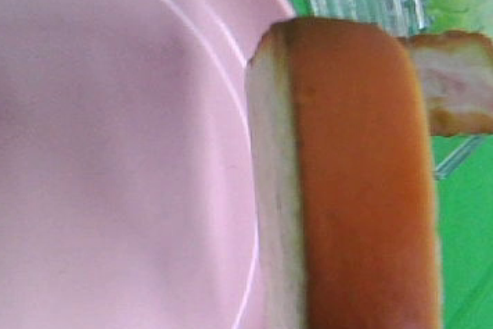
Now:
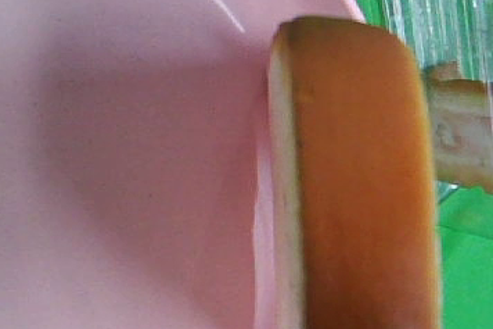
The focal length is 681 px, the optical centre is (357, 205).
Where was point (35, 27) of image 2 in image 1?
out of view
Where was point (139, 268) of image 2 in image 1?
[98, 200]
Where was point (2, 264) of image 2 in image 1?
out of view
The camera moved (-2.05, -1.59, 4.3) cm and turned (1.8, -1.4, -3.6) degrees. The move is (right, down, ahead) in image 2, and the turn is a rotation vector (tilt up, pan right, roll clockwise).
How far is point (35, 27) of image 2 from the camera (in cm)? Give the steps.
Same point in image 1: out of view, so can't triangulate
Estimated depth ≈ 15.0 cm
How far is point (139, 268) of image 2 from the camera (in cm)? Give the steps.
Same point in image 1: (98, 200)
Lens distortion: small
Corrected for the turn = (98, 200) rotated by (-1.8, 1.4, 3.6) degrees = (117, 206)
Parallax in y = 206 - 268 = -62 px
Pixels from centre = 206 - 205 = 1 px
Depth = (focal length · move down - pixels from centre · move ahead) / parallax = (681 · (-1.59) - 1 · 4.3) / (-62) = (-1082.79 - 4.3) / (-62) = -1087.09 / (-62) = 17.5 cm
